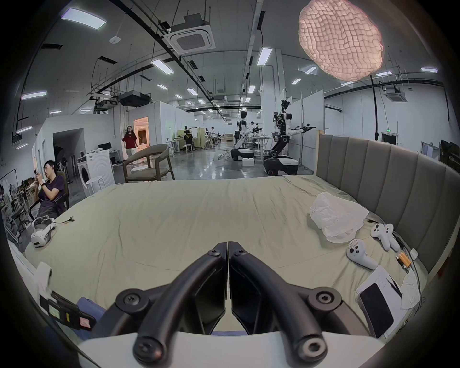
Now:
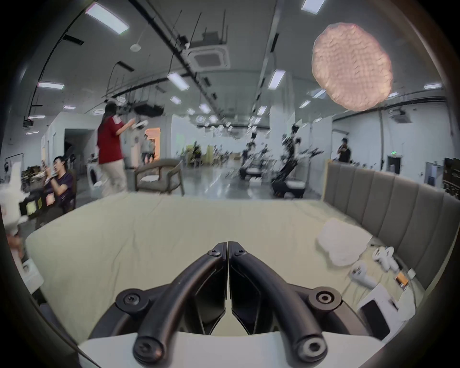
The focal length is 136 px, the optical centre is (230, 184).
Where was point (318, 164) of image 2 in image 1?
[311, 141]
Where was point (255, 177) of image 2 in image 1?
[247, 156]
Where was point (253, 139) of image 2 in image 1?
[243, 119]
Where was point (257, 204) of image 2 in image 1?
[249, 182]
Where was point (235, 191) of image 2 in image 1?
[229, 172]
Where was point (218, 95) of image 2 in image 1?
[205, 77]
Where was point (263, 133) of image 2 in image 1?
[254, 113]
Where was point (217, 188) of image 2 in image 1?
[211, 171]
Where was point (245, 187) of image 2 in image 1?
[238, 167]
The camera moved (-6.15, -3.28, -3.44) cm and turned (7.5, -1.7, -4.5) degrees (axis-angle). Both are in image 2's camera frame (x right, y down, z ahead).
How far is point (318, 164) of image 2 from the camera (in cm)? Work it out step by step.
Same point in image 1: (311, 141)
Lens distortion: too large to triangulate
Depth ≈ 266.9 cm
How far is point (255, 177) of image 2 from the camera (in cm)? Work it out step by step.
Same point in image 1: (247, 156)
Lens distortion: small
Corrected for the turn = (247, 156) rotated by (-7.5, 1.7, 4.5) degrees = (252, 176)
Disparity in x = 252 − 255 = -3 px, too small to triangulate
Depth ≈ 382.6 cm
